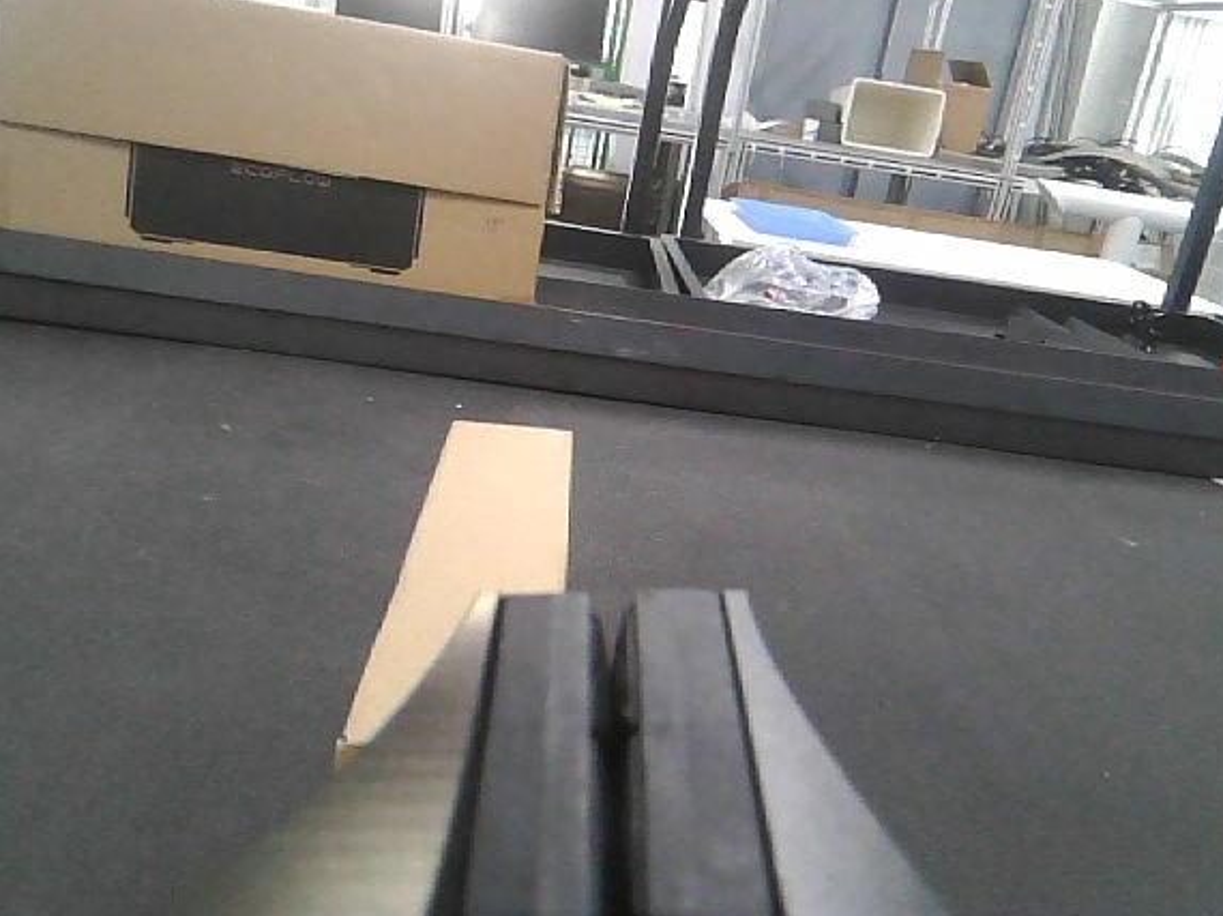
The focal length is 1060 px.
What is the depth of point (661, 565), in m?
0.688
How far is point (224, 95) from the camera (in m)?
0.911
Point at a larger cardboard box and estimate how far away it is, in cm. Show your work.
Position in the image: (174, 121)
Endpoints: (248, 262), (287, 9)
Size in the image = √((287 − 248)² + (262 − 9)²) = 256 px
Actual size ≈ 22.1 cm
Distance = focal length × actual size / size in the image = 1060 × 22.1 / 256 = 91.5 cm
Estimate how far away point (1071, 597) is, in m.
0.737
